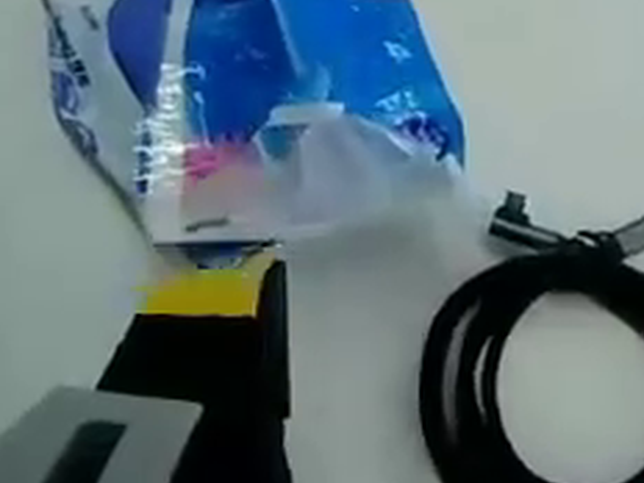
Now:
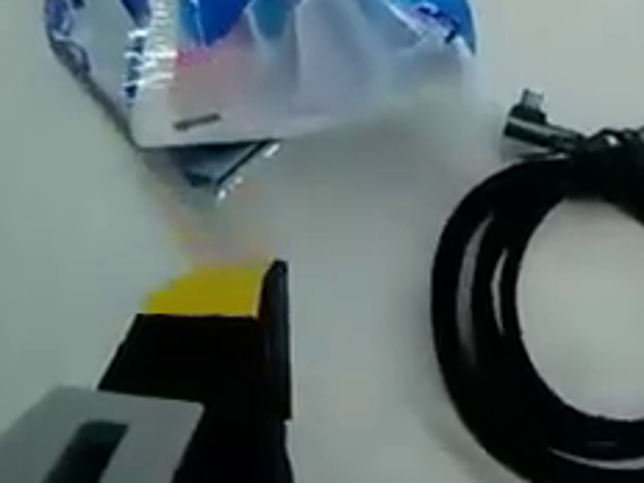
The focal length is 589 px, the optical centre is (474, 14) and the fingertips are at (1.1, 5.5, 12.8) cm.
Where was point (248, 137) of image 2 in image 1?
[253, 237]
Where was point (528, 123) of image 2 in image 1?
[512, 224]
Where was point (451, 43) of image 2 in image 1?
[441, 160]
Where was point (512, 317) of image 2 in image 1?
[492, 403]
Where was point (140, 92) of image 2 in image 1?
[151, 188]
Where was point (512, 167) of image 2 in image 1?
[497, 266]
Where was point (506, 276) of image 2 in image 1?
[488, 363]
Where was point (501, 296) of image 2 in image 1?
[482, 383]
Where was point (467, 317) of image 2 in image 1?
[452, 401]
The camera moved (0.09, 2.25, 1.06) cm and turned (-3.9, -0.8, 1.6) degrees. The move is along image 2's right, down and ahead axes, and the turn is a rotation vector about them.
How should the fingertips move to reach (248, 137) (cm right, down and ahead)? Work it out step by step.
In image 1: (253, 237)
Lens distortion: too large to triangulate
Depth by eye: about 14.4 cm
Right of the camera: about -5.9 cm
Down from the camera: about 3.2 cm
From the fingertips = (right, down, depth) - fingertips = (-5.9, 3.2, 14.4) - (1.1, 5.5, 12.8) = (-7.0, -2.3, 1.6) cm
Between the fingers? no
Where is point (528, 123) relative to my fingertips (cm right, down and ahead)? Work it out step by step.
In image 1: (512, 224)
Lens distortion: too large to triangulate
Depth by eye: about 18.4 cm
Right of the camera = (x - centre x) * depth / focal length = (528 - 474) * 18.4 / 589 = 1.7 cm
Down from the camera = (y - centre y) * depth / focal length = (123 - 14) * 18.4 / 589 = 3.4 cm
From the fingertips = (right, down, depth) - fingertips = (1.7, 3.4, 18.4) - (1.1, 5.5, 12.8) = (0.6, -2.1, 5.6) cm
Between the fingers? no
